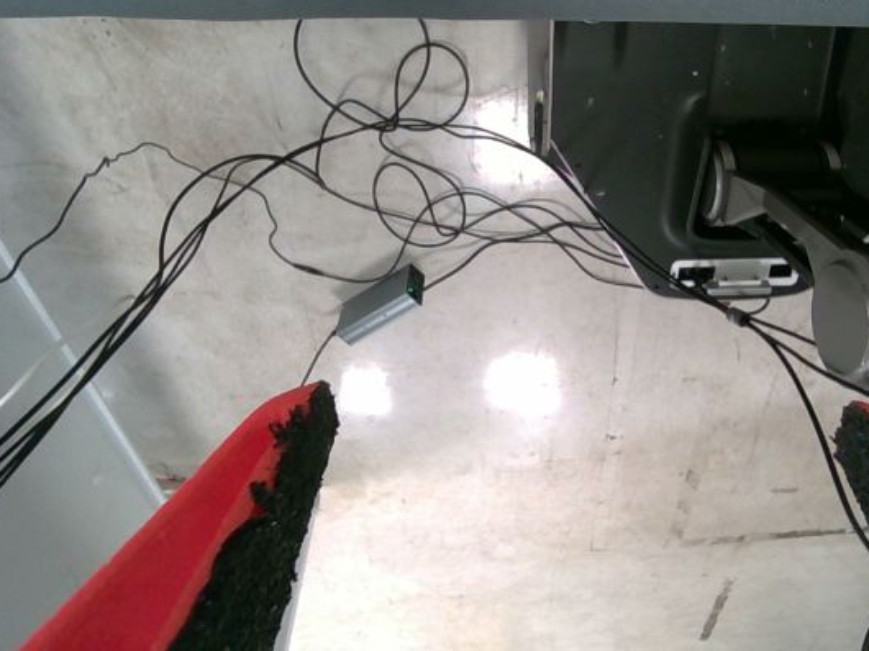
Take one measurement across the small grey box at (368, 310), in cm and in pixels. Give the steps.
Physical span ≈ 22.6 cm
Edges: (336, 329), (424, 278)
Span in pixels = √((424 - 336)² + (329 - 278)²) = 102 px
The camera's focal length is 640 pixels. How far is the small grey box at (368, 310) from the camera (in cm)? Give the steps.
Distance from the camera = focal length × physical span / span in pixels = 640 × 22.6 / 102 = 141.8 cm
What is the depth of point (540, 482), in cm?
207.1
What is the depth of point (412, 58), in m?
1.125
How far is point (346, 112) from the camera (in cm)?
118.3
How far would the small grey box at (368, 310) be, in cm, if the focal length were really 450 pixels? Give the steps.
Distance from the camera = focal length × physical span / span in pixels = 450 × 22.6 / 102 = 99.7 cm
